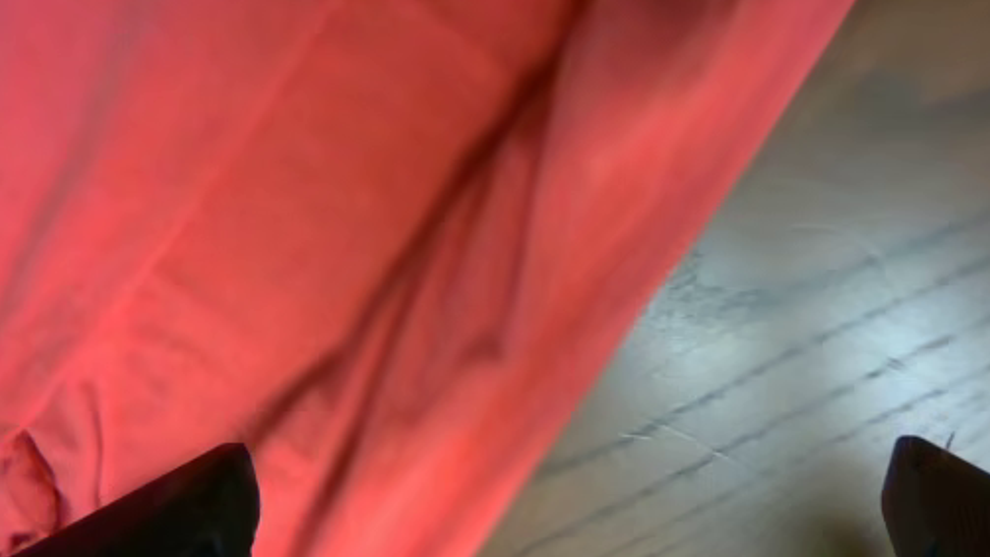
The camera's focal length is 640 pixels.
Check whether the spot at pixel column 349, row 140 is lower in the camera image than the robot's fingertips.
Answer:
nope
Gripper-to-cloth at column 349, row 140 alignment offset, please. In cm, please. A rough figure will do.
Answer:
7 cm left, 2 cm up
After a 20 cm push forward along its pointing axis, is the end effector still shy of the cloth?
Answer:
nope
